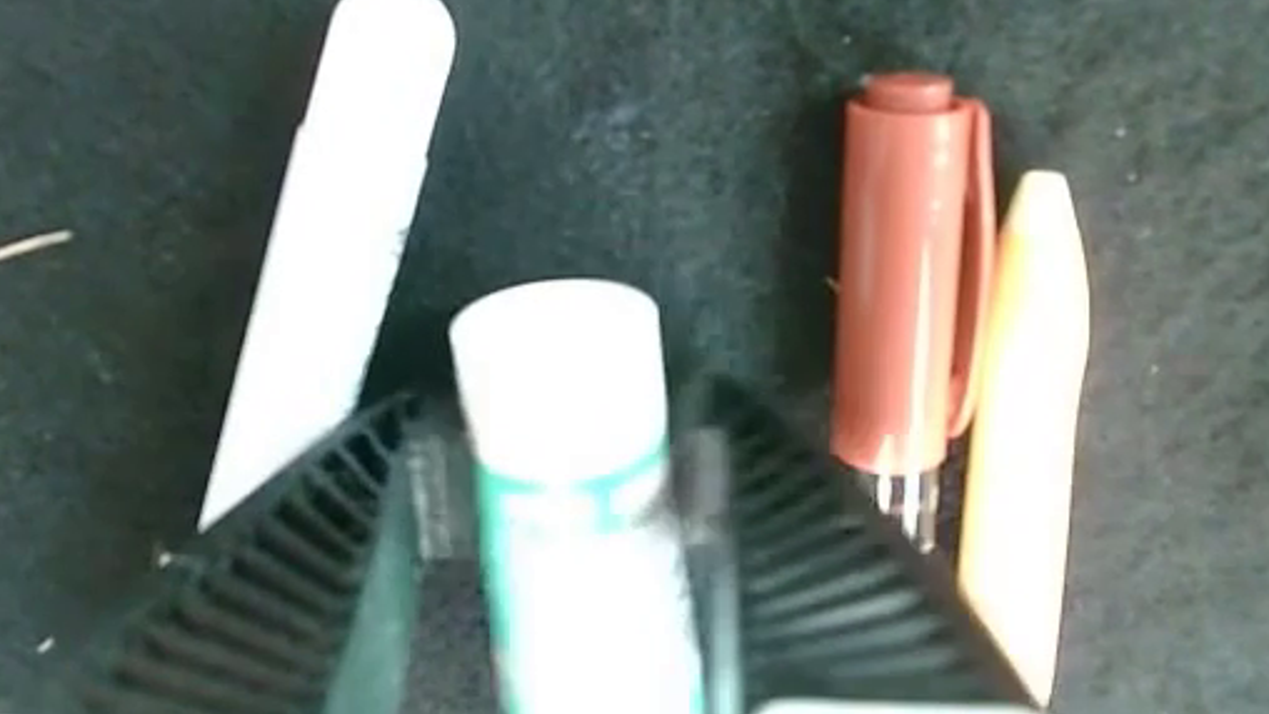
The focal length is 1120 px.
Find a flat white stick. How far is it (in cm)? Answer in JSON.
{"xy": [333, 235], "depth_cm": 11.6}
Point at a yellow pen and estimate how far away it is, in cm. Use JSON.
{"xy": [1025, 410], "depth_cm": 12.5}
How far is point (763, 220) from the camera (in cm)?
12.5
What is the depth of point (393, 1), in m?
0.111
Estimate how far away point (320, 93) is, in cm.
11.3
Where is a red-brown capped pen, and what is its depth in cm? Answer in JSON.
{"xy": [905, 275], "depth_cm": 11.8}
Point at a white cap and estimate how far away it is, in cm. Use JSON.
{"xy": [563, 385], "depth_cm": 11.0}
